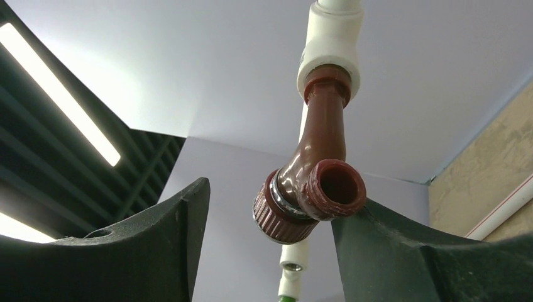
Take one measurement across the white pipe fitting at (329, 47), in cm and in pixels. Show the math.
Real size: about 3.0 cm
Opposite edges: (304, 47), (356, 49)
Size in the image = sqrt((356 - 304)^2 + (49 - 47)^2) = 52 px
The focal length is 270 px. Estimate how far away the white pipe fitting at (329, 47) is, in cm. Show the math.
Depth = focal length * real size / size in the image = 270 * 3.0 / 52 = 15.6 cm
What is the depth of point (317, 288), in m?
0.784
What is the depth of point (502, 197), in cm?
53.9
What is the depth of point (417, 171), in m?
0.899
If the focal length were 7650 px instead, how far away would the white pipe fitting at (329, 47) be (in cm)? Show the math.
Depth = focal length * real size / size in the image = 7650 * 3.0 / 52 = 441.3 cm
